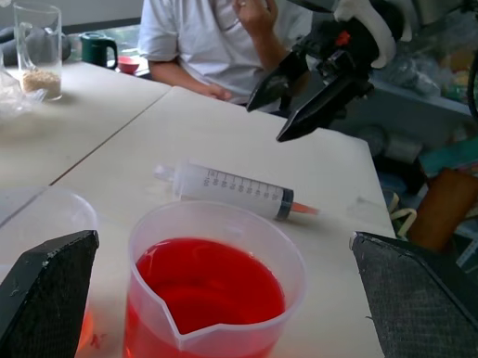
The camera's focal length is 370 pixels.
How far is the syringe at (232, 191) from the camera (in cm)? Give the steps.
Physical size ≈ 19.1 cm
Edges: (154, 174), (317, 210)
Size in pixels = √((317 − 154)² + (210 − 174)²) = 167 px
Depth = focal length × physical size / size in pixels = 370 × 19.1 / 167 = 42.3 cm
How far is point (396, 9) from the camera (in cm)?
30.6
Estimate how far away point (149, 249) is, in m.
0.21
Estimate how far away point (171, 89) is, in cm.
73.0
